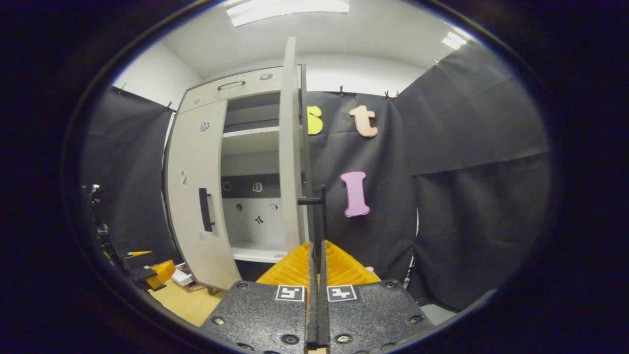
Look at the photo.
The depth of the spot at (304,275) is 0.083 metres.
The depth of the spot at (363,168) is 0.963 metres.
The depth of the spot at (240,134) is 0.410 metres.
